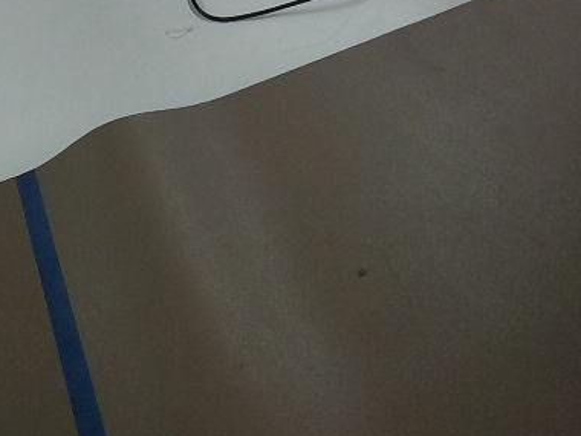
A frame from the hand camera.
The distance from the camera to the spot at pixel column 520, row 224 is 302 millimetres.
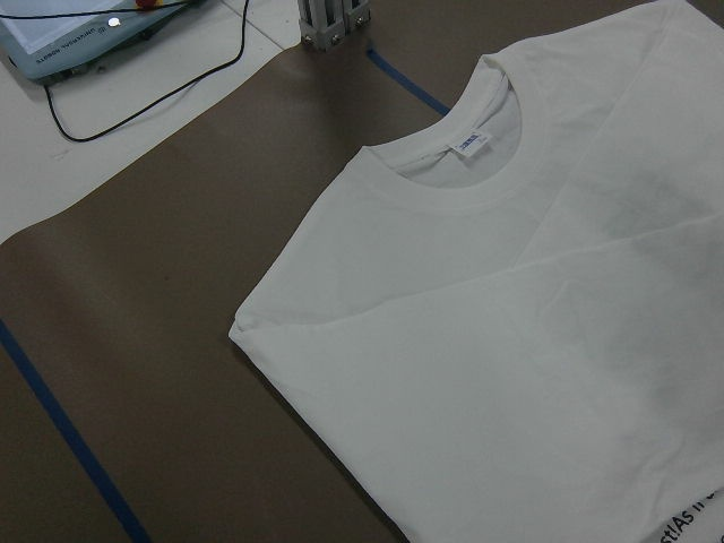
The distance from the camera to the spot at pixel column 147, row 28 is 675 millimetres.
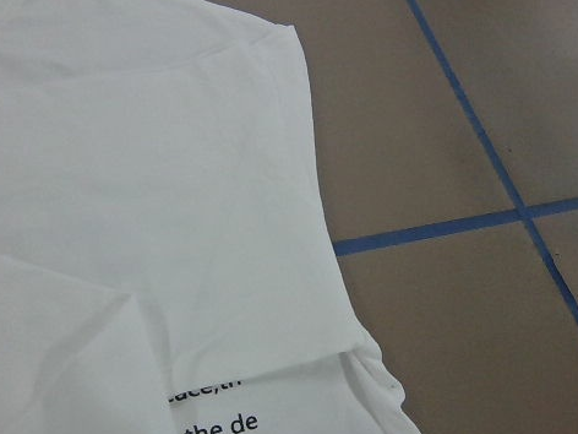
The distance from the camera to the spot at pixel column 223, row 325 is 298 millimetres.
